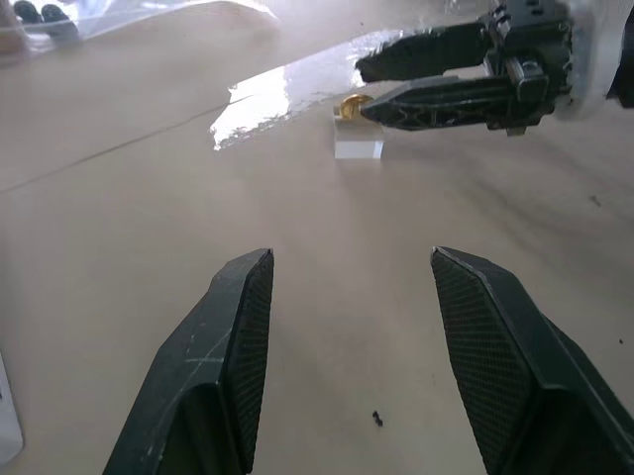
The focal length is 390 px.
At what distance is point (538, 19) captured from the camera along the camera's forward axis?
17.6 cm

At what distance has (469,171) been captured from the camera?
9.12 inches

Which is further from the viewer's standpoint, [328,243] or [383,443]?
[328,243]

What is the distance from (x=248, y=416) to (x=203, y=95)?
282 millimetres

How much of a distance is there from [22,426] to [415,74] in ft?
0.870

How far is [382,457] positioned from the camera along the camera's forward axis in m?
0.130

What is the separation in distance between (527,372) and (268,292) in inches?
2.19

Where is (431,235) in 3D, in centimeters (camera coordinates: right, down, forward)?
(5.9, -0.2, 20.4)

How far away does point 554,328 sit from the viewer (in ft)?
0.211

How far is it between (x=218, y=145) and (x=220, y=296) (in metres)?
0.203

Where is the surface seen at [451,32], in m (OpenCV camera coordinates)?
(0.078, -0.121, 0.225)

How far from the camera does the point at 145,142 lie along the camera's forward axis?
10.26 inches

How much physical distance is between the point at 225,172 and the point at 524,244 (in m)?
0.172

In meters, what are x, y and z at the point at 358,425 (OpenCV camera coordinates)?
(0.014, 0.066, 0.138)

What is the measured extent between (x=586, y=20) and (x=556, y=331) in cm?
18.2

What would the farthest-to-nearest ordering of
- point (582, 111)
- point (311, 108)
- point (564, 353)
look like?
point (311, 108) > point (582, 111) > point (564, 353)

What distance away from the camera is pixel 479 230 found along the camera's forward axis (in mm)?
205

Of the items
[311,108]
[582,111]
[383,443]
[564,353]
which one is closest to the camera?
[564,353]

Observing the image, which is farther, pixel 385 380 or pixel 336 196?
pixel 336 196

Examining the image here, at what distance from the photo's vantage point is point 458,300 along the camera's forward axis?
0.282 ft

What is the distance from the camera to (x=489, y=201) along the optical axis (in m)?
0.217

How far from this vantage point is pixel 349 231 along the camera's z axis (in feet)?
0.674
